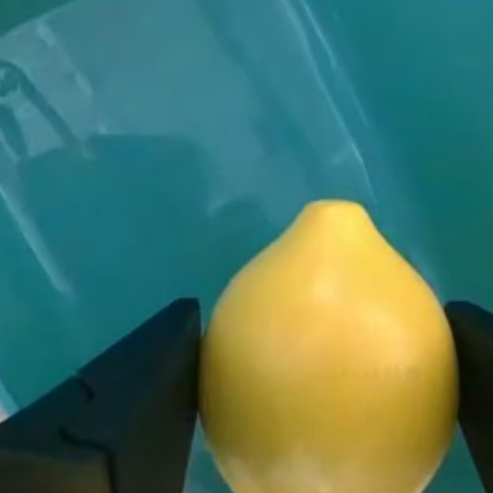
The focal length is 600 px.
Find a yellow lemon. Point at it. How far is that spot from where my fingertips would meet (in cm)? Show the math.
Where the fingertips would meet: pixel (333, 333), depth ≈ 11.0 cm
Yellow lemon: pixel (330, 384), depth ≈ 8.6 cm
Forward = object depth - fingertip depth = 8.6 - 11.0 = -2.4 cm
Right of the fingertips ≈ -0.3 cm
Down from the fingertips ≈ 0.3 cm
Distance = √(forward² + right² + down²) = √((-2.4)² + (-0.3)² + 0.3²) = 2.4 cm
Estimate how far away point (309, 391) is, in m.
0.086
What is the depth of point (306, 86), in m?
0.146
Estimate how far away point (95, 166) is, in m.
0.137
